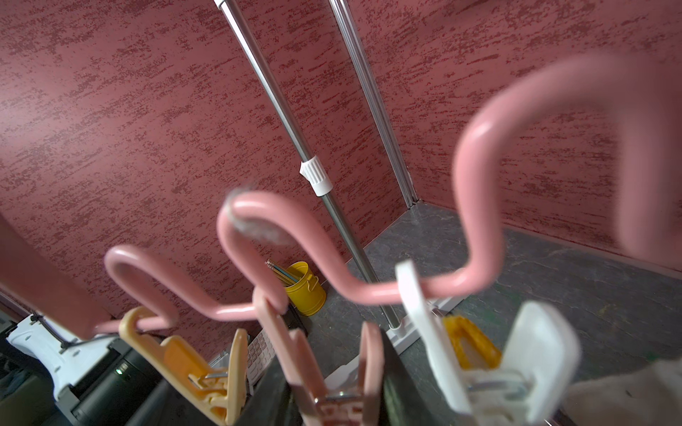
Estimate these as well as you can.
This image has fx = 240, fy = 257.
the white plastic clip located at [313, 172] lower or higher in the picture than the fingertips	higher
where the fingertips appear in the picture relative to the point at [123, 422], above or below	above
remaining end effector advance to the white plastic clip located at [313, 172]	25.1 cm
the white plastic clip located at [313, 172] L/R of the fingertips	left
